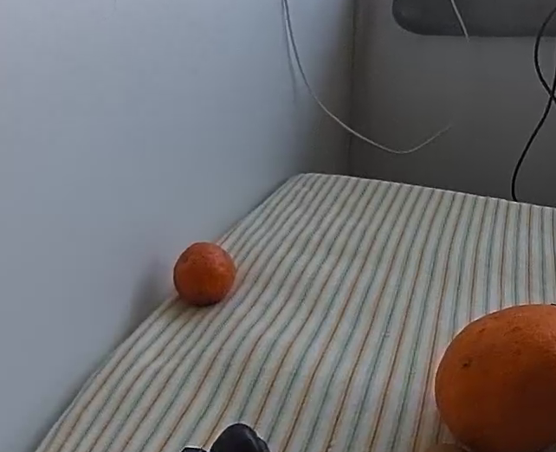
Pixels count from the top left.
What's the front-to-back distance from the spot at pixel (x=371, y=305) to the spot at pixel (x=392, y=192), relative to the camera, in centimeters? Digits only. 13.3
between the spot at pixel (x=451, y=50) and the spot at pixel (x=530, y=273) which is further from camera spot at pixel (x=451, y=50)
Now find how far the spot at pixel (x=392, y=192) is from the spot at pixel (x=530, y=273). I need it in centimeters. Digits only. 14.7
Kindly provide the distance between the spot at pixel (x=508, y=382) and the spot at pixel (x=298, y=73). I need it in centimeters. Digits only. 38.6
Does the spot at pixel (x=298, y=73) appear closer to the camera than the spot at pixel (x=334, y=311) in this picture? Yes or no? No
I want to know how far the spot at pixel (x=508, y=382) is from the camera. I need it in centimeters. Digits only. 17.2
